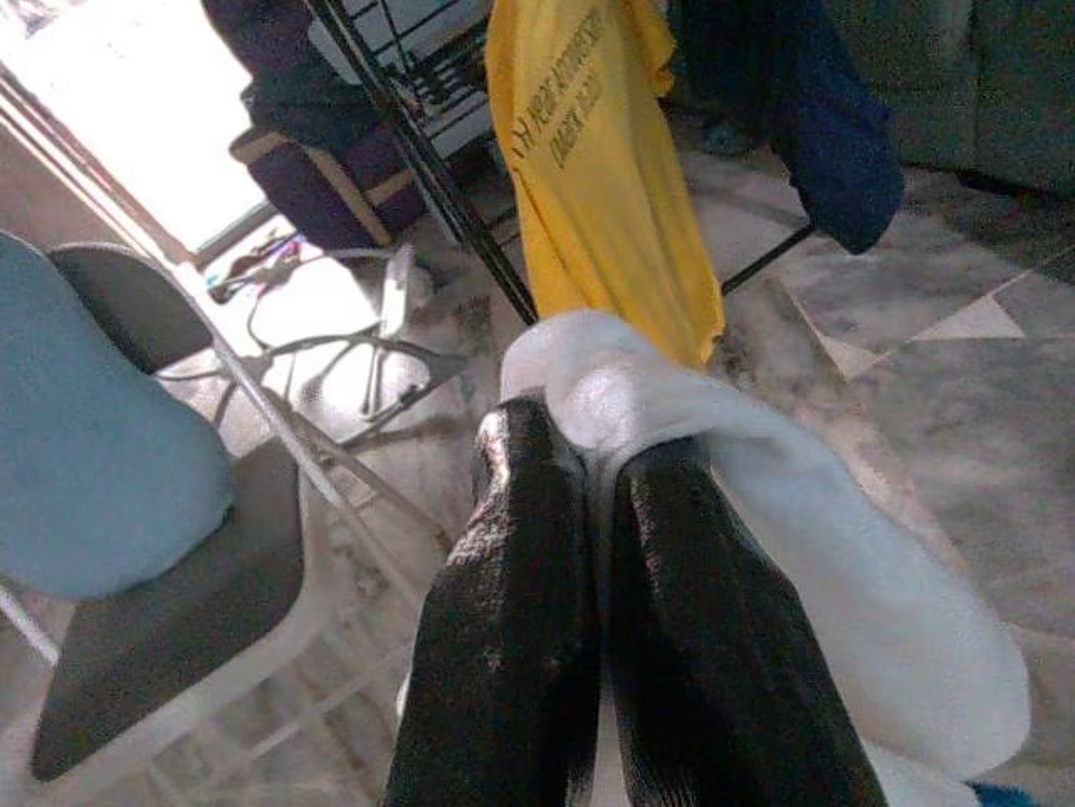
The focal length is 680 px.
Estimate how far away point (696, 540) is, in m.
0.064
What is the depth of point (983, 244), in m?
1.088
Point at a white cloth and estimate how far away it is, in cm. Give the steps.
Position in the image: (928, 668)
Opposite edges: (541, 325), (1003, 761)
Apparent size = sqrt((1003 - 541)^2 + (761 - 325)^2) = 635 px
Physical size ≈ 10.0 cm
Distance = focal length * physical size / apparent size = 680 * 10.0 / 635 = 10.7 cm
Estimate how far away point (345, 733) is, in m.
1.010
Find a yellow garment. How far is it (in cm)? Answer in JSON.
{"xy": [576, 68], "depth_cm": 56.4}
